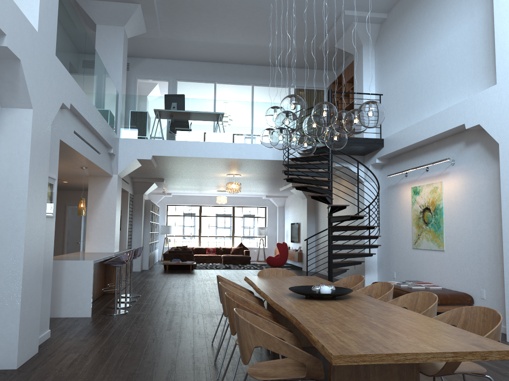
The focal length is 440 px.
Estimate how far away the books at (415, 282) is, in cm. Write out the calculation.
Edges: (405, 281), (423, 282)
Actual size ≈ 32.1 cm
Size in the image = √((423 - 405)² + (282 - 281)²) = 18 px
Distance from the camera = focal length · actual size / size in the image = 440 · 32.1 / 18 = 784.7 cm
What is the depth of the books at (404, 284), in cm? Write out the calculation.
Edges: (396, 284), (415, 284)
Actual size ≈ 32.3 cm
Size in the image = 415 - 396 = 19 px
Distance from the camera = focal length · actual size / size in the image = 440 · 32.3 / 19 = 748.0 cm
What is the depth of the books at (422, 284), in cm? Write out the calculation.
Edges: (412, 283), (433, 284)
Actual size ≈ 36.4 cm
Size in the image = √((433 - 412)² + (284 - 283)²) = 21 px
Distance from the camera = focal length · actual size / size in the image = 440 · 36.4 / 21 = 762.7 cm
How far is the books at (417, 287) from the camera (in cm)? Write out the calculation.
Edges: (407, 286), (425, 287)
Actual size ≈ 29.5 cm
Size in the image = √((425 - 407)² + (287 - 286)²) = 18 px
Distance from the camera = focal length · actual size / size in the image = 440 · 29.5 / 18 = 721.1 cm
